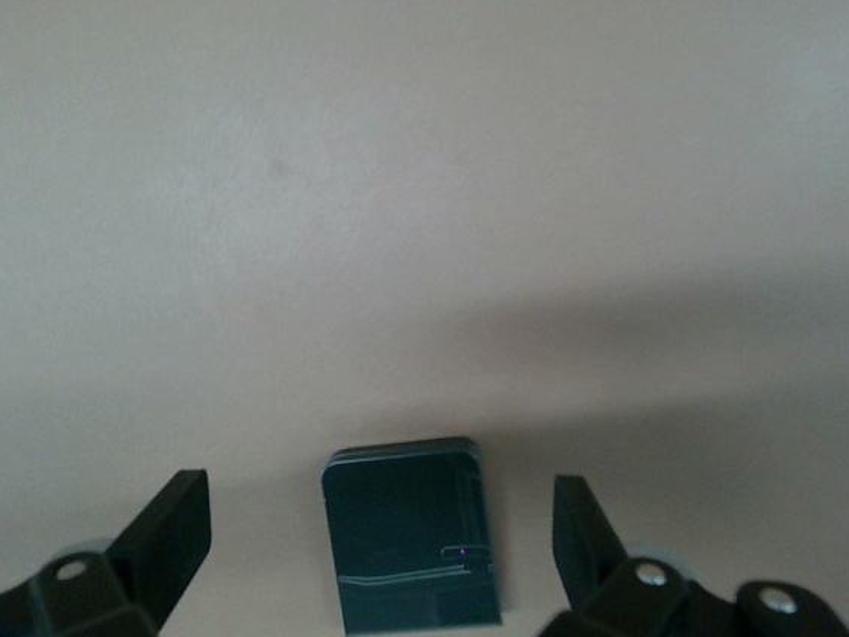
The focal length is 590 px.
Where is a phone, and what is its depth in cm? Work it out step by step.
Location: (416, 533)
Edges: (331, 548), (490, 529)
Size in pixels = √((490 − 331)² + (548 − 529)²) = 160 px
True size ≈ 7.2 cm
Depth = focal length × true size ÷ size in pixels = 590 × 7.2 ÷ 160 = 26.6 cm
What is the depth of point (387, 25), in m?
0.263
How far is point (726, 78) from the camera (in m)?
0.250
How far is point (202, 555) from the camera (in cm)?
14.8
